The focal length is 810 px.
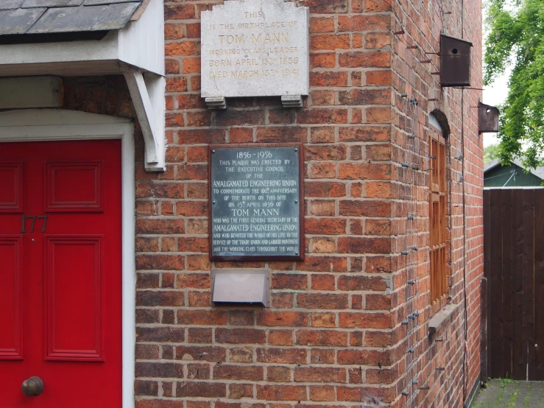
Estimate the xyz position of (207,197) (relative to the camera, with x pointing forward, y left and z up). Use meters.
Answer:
(4.52, 0.36, 0.04)

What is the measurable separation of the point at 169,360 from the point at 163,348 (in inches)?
3.0

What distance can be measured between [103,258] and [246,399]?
115 cm

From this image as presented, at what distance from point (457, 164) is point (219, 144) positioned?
12.0 feet

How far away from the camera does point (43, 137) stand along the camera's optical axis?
15.5ft

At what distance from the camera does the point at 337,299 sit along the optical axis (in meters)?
4.38

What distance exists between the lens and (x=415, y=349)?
5160 millimetres

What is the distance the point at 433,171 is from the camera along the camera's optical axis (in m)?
6.31

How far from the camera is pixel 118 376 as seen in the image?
15.3 feet

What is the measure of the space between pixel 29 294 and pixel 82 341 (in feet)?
1.40

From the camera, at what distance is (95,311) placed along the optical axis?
470 cm

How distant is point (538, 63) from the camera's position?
2394 cm

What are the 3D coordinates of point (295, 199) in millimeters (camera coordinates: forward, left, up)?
(4406, -128, 26)

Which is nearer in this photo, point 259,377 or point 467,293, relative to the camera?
point 259,377

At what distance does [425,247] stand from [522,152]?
23017 millimetres

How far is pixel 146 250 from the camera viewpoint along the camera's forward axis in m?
4.59

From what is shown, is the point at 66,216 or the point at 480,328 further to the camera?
the point at 480,328

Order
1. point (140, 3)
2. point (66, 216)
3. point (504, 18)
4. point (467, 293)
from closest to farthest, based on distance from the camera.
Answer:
point (140, 3), point (66, 216), point (467, 293), point (504, 18)

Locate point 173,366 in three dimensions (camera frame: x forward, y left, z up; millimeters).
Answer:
(4555, 553, -909)

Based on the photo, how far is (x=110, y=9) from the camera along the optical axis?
12.9 feet

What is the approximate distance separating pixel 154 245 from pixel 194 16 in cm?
130

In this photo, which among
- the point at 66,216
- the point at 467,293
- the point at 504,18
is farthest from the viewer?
the point at 504,18

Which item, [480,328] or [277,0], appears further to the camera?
[480,328]
